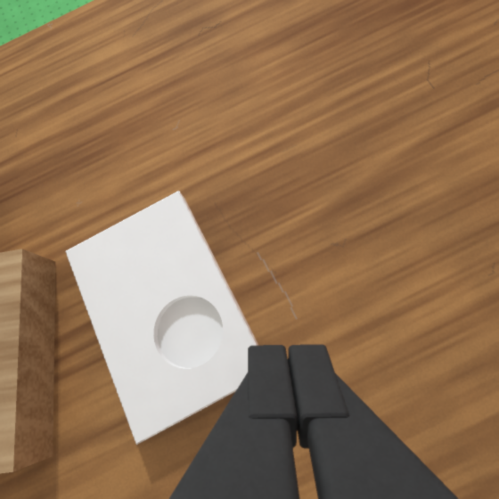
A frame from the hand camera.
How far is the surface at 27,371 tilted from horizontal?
90 deg

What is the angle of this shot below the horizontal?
73 deg

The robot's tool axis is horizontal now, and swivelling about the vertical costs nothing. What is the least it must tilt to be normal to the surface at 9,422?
90 deg

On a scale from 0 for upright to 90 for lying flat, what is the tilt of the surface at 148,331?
89 deg

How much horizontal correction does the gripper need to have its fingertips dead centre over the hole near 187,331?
38 mm

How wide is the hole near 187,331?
26 mm

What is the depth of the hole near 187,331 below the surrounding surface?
4 mm

